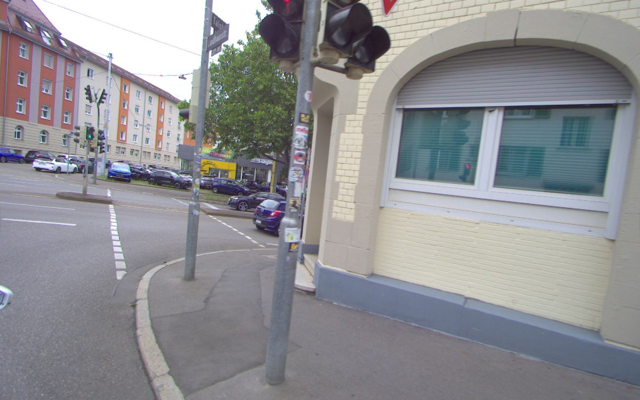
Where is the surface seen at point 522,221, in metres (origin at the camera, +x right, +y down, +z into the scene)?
(2.10, 0.12, 3.43)

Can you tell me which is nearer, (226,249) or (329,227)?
(329,227)

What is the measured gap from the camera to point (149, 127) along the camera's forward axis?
67.7 m

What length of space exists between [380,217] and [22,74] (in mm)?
57616

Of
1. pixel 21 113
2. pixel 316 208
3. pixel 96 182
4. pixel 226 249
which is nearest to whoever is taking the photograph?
pixel 316 208

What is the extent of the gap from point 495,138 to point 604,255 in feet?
4.80

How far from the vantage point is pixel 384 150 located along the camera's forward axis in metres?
4.08

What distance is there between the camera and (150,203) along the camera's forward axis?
693 inches

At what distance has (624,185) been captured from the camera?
299cm

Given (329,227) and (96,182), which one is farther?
(96,182)

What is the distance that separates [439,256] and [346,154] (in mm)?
1666

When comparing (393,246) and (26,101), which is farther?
(26,101)

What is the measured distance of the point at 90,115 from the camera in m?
52.2

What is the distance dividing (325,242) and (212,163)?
4173cm

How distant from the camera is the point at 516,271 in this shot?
3468 millimetres

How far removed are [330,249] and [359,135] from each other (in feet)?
4.85

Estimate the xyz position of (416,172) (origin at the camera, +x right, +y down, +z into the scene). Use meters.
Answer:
(1.17, -0.44, 4.08)

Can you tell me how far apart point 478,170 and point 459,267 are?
3.50 ft

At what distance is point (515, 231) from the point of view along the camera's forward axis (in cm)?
346

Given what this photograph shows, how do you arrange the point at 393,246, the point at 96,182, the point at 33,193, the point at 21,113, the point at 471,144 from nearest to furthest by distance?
the point at 471,144 → the point at 393,246 → the point at 33,193 → the point at 96,182 → the point at 21,113

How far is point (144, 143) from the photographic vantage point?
66.5 m

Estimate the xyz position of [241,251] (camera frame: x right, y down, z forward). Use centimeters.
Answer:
(-227, 117, 932)

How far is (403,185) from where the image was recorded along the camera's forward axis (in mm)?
4123
